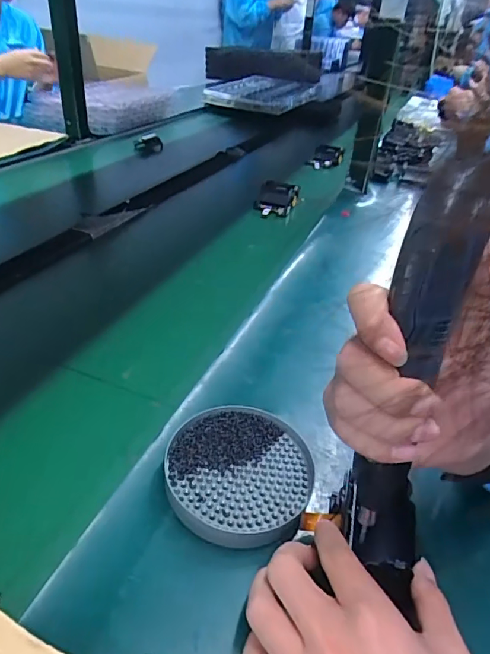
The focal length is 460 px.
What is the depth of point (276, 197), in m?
0.85
